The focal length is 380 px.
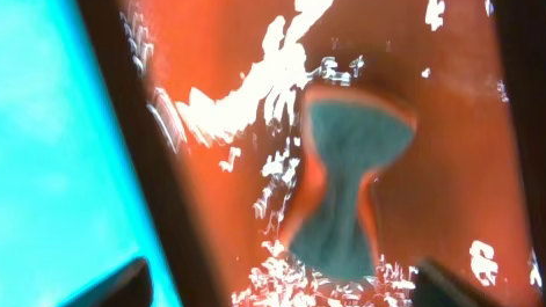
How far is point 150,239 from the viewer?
8.80 inches

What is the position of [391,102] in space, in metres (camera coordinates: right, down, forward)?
(0.058, -0.025, 0.181)

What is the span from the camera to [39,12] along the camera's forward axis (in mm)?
200

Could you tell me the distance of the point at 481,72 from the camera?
170 mm

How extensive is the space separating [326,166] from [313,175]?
1.1cm

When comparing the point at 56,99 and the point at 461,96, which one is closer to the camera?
the point at 461,96

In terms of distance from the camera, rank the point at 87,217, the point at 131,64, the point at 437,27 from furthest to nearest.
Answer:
1. the point at 87,217
2. the point at 131,64
3. the point at 437,27

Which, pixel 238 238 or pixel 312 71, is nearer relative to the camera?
pixel 312 71

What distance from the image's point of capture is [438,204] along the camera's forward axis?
0.629 ft

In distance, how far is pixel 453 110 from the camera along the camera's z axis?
17.7cm

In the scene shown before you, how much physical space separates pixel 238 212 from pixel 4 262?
0.543 feet

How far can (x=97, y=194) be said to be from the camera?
224 mm

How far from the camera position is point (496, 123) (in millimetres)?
176

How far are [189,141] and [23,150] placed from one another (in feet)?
0.346

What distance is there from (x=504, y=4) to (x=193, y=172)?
173mm

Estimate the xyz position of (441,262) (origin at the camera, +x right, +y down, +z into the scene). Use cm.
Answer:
(9.0, 5.8, 20.0)

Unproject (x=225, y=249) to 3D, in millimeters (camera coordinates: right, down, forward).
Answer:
(-27, 55, 218)

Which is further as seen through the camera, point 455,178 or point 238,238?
point 238,238

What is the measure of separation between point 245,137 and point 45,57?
0.393ft

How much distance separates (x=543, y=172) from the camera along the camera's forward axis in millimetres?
181

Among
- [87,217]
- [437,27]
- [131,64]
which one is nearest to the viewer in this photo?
[437,27]

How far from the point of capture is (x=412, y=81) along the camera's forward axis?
17.7cm

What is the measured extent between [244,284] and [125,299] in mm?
149
